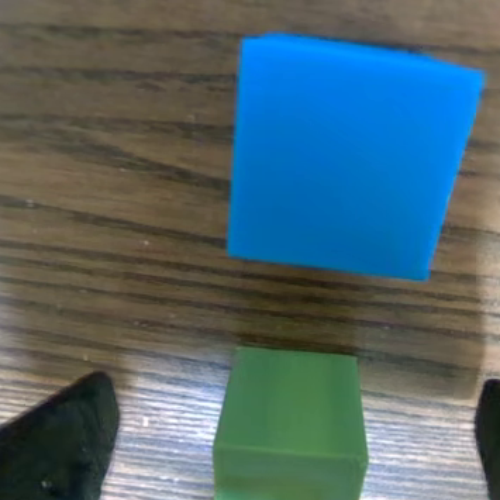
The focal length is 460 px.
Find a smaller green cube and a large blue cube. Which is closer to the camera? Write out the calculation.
Smaller green cube: at (292, 421), depth ≈ 8.1 cm
Large blue cube: at (354, 155), depth ≈ 5.3 cm
Comparison: 5.3 < 8.1
Closer to the camera: large blue cube
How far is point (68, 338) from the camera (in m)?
0.100
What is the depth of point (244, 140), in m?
0.052
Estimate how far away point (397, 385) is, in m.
0.103
